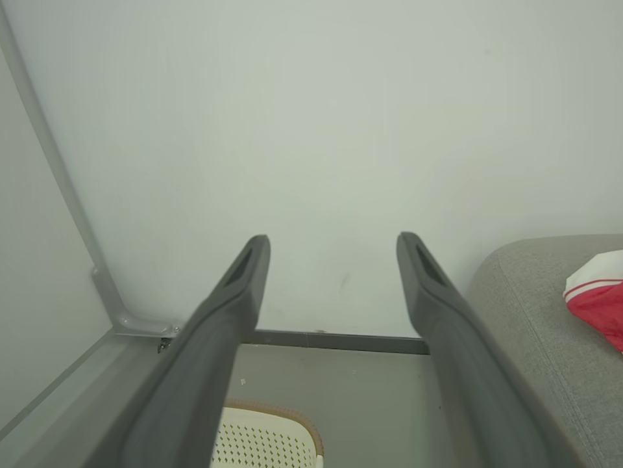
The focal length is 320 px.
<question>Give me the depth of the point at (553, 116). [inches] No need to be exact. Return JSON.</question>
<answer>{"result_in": 18}</answer>
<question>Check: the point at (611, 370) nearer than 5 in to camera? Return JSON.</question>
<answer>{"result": false}</answer>
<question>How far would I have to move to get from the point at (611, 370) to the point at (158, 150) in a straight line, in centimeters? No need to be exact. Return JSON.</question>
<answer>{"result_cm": 73}</answer>
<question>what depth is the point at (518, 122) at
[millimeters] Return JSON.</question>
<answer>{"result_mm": 467}</answer>
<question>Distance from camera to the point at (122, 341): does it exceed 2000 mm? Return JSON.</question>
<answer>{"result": false}</answer>
